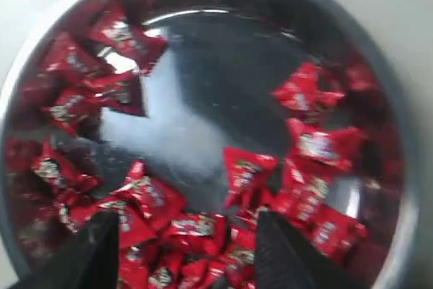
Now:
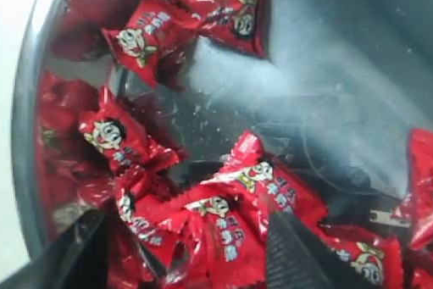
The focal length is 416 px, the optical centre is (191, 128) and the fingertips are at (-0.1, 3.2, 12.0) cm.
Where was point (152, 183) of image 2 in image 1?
[81, 199]
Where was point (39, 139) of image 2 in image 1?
[8, 182]
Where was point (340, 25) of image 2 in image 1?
[179, 94]
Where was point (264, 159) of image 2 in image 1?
[146, 174]
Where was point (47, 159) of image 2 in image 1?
[14, 195]
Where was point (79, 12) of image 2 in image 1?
[26, 99]
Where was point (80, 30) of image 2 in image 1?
[28, 109]
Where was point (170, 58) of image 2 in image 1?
[85, 120]
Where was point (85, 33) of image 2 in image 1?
[32, 111]
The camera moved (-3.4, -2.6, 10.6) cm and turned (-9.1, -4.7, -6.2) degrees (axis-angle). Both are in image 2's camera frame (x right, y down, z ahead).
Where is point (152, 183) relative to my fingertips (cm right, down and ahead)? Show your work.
Match in image 1: (81, 199)
Lens distortion: small
With the camera's turn undone = (81, 199) rotated by (9.1, 4.7, 6.2) degrees = (115, 122)
Shift in y = 122 - 183 = -61 px
Pixels from centre = 122 - 128 = -6 px
Depth = (focal length * move down - pixels from centre * move ahead) / shift = (416 * (-2.6) - (-6) * 10.6) / (-61) = (-1081.6 - (-63.6)) / (-61) = -1018 / (-61) = 16.7 cm
Right of the camera = (x - centre x) * depth / focal length = (152 - 191) * 16.7 / 416 = -1.6 cm
Down from the camera = (y - centre y) * depth / focal length = (183 - 128) * 16.7 / 416 = 2.2 cm
Offset = (right, down, depth) - fingertips = (-1.6, 2.2, 16.7) - (-0.1, 3.2, 12.0) = (-1.5, -1.0, 4.7) cm
Would the fingertips close on that exact spot? no
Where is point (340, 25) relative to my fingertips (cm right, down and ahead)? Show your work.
Match in image 1: (179, 94)
Lens distortion: small
With the camera's turn undone = (179, 94) rotated by (9.1, 4.7, 6.2) degrees = (221, 27)
Shift in x = 221 - 340 = -119 px
Pixels from centre = 221 - 191 = 30 px
Depth = (focal length * move right - pixels from centre * move ahead) / shift = (416 * (-3.4) - 30 * 10.6) / (-119) = (-1414.4 - 318) / (-119) = -1732.4 / (-119) = 14.6 cm
Right of the camera = (x - centre x) * depth / focal length = (340 - 191) * 14.6 / 416 = 5.2 cm
Down from the camera = (y - centre y) * depth / focal length = (25 - 128) * 14.6 / 416 = -3.6 cm
Offset = (right, down, depth) - fingertips = (5.2, -3.6, 14.6) - (-0.1, 3.2, 12.0) = (5.3, -6.8, 2.6) cm
Would the fingertips close on that exact spot? no
